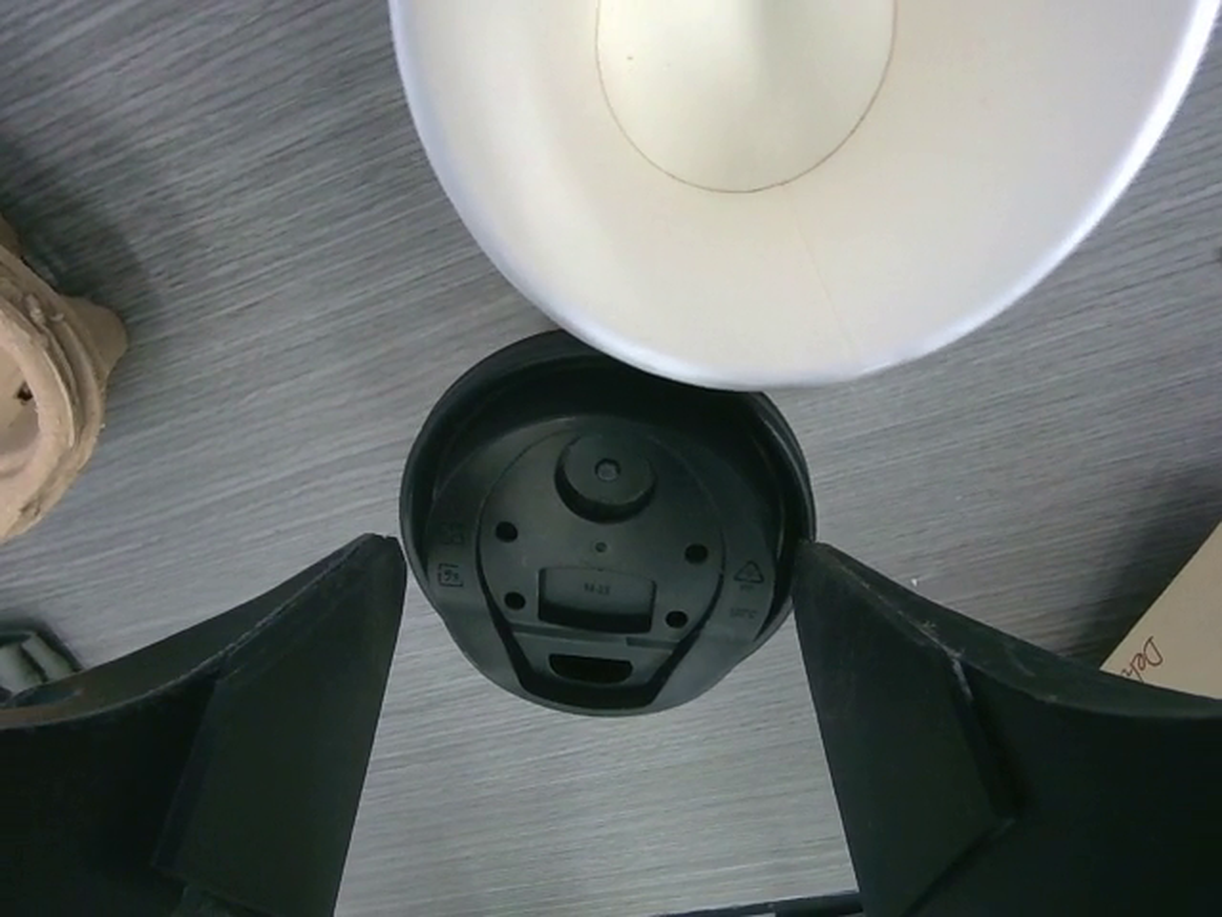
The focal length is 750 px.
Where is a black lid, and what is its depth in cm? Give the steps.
Pixel: (608, 516)
Opposite edges: (405, 472), (788, 591)
Span in the image = sqrt((788 - 405)^2 + (591 - 472)^2) = 401 px
True span: about 7.9 cm
Depth = focal length * true span / span in the image = 750 * 7.9 / 401 = 14.8 cm
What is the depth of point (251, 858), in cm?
8.6
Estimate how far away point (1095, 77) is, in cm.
8.6
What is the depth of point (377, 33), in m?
0.200
